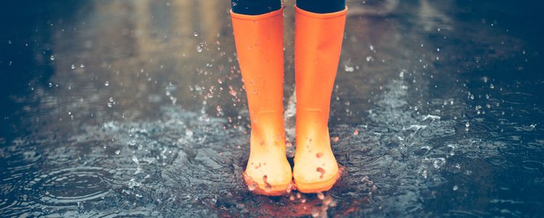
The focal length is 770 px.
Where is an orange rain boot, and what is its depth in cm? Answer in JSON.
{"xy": [315, 96], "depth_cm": 155.6}
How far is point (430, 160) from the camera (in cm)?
164.1
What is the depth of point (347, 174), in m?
1.62
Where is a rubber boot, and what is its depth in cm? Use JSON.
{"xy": [264, 100], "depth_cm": 156.1}
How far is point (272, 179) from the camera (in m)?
1.54
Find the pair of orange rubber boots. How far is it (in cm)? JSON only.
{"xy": [270, 99], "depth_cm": 156.2}
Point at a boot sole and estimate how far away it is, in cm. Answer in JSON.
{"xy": [270, 191], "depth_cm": 154.8}
